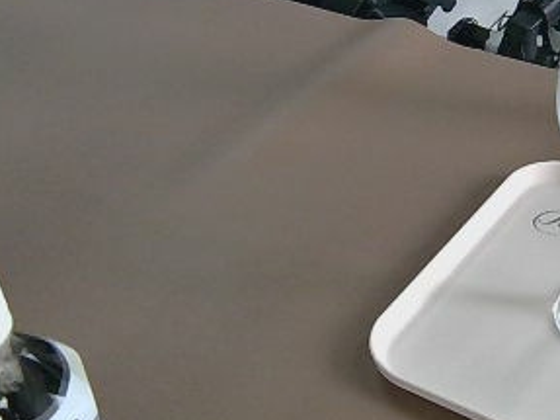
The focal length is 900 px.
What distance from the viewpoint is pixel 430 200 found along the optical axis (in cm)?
60.7

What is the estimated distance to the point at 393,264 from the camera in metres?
0.56

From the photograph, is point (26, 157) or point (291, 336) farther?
point (26, 157)

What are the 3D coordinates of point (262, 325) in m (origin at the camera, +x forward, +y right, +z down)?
(0.534, -0.010, 0.067)

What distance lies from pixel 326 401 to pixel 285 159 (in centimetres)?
23.7

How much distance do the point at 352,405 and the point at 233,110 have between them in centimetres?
33.2

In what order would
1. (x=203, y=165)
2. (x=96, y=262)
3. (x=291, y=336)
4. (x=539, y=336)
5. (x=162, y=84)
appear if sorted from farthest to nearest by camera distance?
(x=162, y=84), (x=203, y=165), (x=96, y=262), (x=291, y=336), (x=539, y=336)

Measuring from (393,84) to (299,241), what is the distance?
209 mm

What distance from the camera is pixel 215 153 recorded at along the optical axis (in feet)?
2.27

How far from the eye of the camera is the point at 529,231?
562 mm

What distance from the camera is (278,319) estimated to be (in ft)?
1.76

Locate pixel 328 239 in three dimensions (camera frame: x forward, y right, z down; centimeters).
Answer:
(59.0, 3.2, 1.9)

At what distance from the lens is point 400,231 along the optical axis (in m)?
0.58

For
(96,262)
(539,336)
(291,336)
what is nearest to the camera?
(539,336)

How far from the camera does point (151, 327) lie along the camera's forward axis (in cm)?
55.0

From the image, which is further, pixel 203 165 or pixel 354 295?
pixel 203 165

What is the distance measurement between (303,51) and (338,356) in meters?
0.38

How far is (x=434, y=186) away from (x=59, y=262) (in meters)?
0.25

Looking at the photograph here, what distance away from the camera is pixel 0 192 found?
2.273ft

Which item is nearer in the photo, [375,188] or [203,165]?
[375,188]

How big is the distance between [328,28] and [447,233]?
330 mm

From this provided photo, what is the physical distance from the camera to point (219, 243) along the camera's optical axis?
60.4 cm

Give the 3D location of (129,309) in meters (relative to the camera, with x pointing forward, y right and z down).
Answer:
(0.564, -0.090, 0.060)
